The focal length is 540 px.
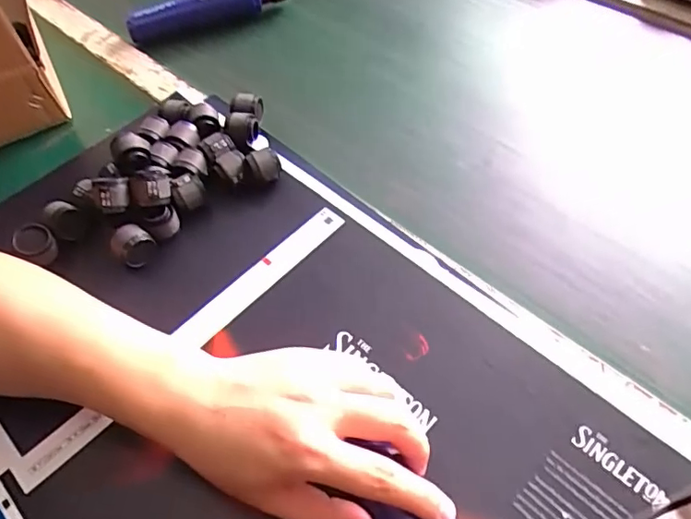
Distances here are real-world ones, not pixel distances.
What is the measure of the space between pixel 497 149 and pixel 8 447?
45.8 centimetres

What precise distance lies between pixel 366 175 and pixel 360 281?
0.137m

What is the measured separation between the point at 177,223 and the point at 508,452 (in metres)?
0.307

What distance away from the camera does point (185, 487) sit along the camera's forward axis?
34.0 centimetres

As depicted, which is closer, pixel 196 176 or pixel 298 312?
pixel 298 312

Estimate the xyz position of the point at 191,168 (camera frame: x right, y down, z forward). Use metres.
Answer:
(-0.132, -0.078, 0.464)

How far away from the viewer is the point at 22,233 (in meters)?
0.428

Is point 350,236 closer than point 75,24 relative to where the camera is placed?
Yes

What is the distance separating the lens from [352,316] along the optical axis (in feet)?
1.306

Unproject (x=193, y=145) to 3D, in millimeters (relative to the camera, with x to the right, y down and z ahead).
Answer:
(-136, -102, 483)

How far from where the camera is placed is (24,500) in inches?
13.49

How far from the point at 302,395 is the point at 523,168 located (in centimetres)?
31.1

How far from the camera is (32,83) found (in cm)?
54.2

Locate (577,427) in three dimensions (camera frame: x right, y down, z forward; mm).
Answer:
(149, 107, 348)

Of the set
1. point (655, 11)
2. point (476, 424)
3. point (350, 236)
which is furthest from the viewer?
point (655, 11)

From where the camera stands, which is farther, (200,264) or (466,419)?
(200,264)

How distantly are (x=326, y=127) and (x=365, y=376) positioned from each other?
0.302 m

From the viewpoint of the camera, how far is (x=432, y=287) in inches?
16.12

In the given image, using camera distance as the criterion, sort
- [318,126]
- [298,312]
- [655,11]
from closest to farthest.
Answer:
[298,312]
[318,126]
[655,11]

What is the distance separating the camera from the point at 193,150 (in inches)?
18.73

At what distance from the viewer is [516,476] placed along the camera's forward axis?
33.7 cm

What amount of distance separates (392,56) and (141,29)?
28.5 centimetres

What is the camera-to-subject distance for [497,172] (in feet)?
1.621
